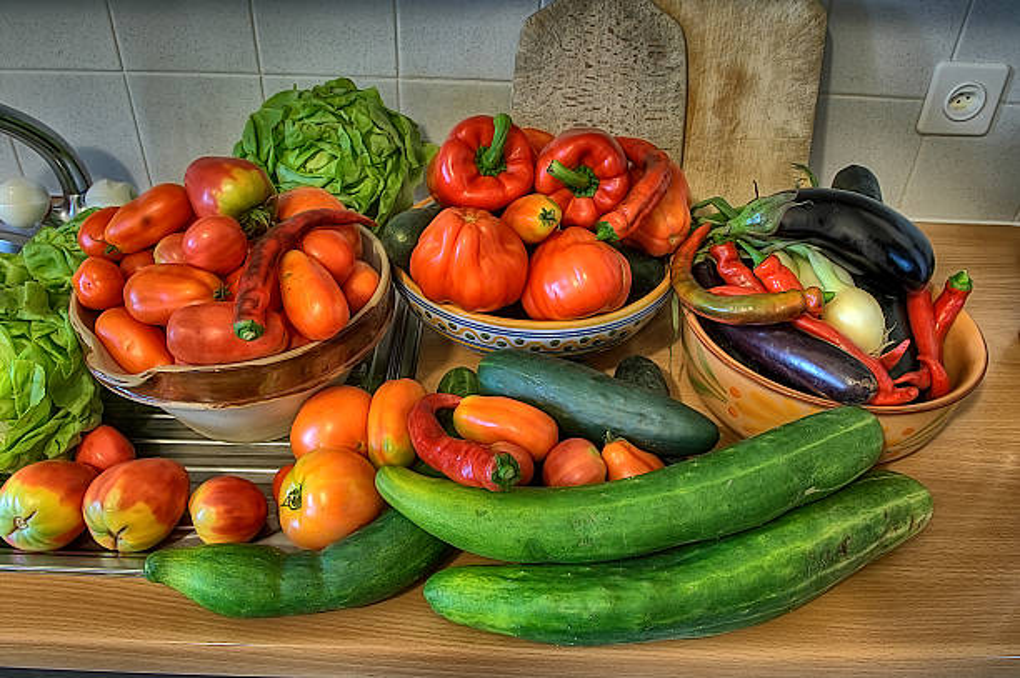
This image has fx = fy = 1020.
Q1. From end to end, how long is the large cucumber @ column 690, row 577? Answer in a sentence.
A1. The longest visible dimension of the large cucumber @ column 690, row 577 is 0.330 m.

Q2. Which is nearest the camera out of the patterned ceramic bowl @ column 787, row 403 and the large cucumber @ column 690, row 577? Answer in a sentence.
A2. In this photo, of the patterned ceramic bowl @ column 787, row 403 and the large cucumber @ column 690, row 577, the one closer to the camera is the large cucumber.

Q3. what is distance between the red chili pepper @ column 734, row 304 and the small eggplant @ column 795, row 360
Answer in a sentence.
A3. The small eggplant @ column 795, row 360 lies at a distance from the red chili pepper @ column 734, row 304 of about 0.064 m.

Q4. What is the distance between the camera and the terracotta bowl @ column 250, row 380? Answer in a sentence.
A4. The depth of the terracotta bowl @ column 250, row 380 is 0.777 m.

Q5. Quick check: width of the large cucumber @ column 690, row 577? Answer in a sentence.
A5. Edge to edge, the large cucumber @ column 690, row 577 spans 0.059 m.

